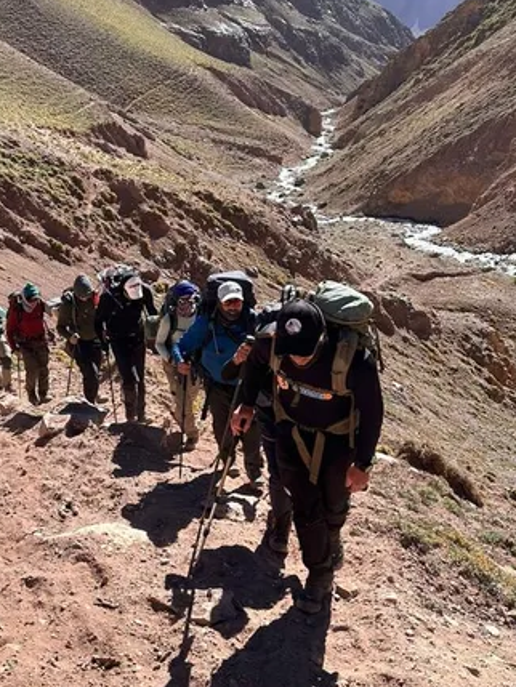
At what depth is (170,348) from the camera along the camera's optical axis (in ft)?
26.2

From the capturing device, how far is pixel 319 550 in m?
5.58

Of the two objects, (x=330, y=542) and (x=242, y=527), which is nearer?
(x=330, y=542)

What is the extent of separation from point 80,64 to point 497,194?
1671 inches

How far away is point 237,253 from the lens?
26.7 m

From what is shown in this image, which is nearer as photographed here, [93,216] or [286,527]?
[286,527]

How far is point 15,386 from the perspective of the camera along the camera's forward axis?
512 inches

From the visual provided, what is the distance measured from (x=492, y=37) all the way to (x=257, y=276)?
176 ft

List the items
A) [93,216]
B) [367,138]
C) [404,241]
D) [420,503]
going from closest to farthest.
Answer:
1. [420,503]
2. [93,216]
3. [404,241]
4. [367,138]

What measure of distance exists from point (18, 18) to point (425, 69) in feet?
124

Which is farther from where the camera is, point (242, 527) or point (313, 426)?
point (242, 527)

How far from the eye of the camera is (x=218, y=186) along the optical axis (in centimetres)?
3681

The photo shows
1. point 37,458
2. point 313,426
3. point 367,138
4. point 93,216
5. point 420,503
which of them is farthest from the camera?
point 367,138

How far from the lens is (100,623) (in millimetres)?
5225

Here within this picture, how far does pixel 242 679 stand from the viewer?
16.3 feet

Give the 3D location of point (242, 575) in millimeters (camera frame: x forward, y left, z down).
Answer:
(6074, 114, 1676)

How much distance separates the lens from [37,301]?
425 inches

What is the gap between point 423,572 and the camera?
23.0 ft

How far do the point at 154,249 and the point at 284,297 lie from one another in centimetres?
1874

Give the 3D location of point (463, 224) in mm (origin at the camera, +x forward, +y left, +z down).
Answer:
(49407, -11994, -6947)

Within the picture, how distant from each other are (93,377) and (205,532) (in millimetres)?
4579

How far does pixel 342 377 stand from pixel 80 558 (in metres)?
2.40

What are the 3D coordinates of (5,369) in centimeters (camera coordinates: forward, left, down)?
(1205, 371, 38)
